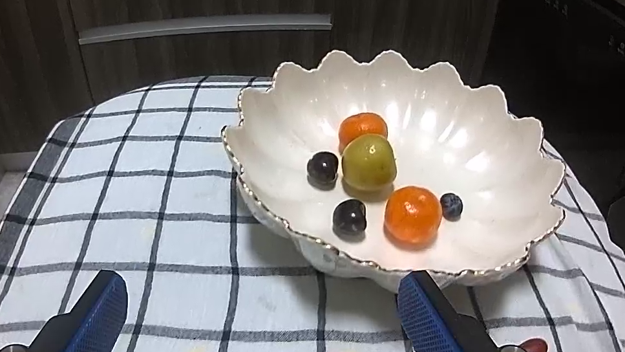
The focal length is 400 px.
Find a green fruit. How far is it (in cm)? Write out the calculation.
Location: (369, 164)
Opposite edges: (363, 134), (372, 190)
Apparent size = √((372 − 363)² + (190 − 134)²) = 57 px
Real size ≈ 4.6 cm
Depth = focal length × real size ÷ apparent size = 400 × 4.6 ÷ 57 = 32.3 cm
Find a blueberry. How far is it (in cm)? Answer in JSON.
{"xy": [322, 167], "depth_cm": 33.0}
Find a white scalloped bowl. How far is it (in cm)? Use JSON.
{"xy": [455, 138], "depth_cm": 36.9}
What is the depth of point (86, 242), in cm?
29.9
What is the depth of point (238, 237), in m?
0.31
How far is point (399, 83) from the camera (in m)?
0.40
